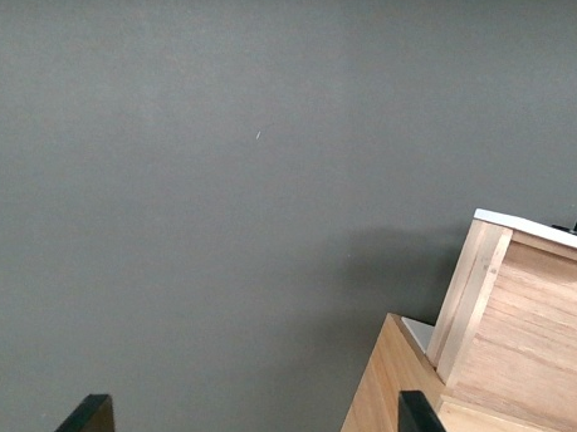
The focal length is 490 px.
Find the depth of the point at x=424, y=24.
~52.5 centimeters.
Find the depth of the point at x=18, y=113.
~53.7 centimeters.
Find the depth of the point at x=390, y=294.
~56.8 centimeters.
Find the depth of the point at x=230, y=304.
~56.9 centimeters.
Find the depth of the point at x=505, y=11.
~52.3 centimeters.
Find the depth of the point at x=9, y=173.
~54.6 centimeters.
